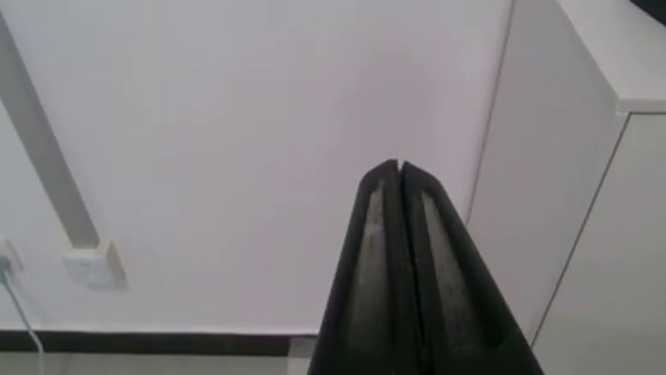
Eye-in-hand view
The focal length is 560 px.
[INFO] depth of the spot at pixel (92, 239): 82.9 cm.
[INFO] farther target (the spot at pixel (378, 21), the spot at pixel (184, 173)): The spot at pixel (184, 173).
[INFO] distance camera to the spot at pixel (268, 169): 73.9 cm.
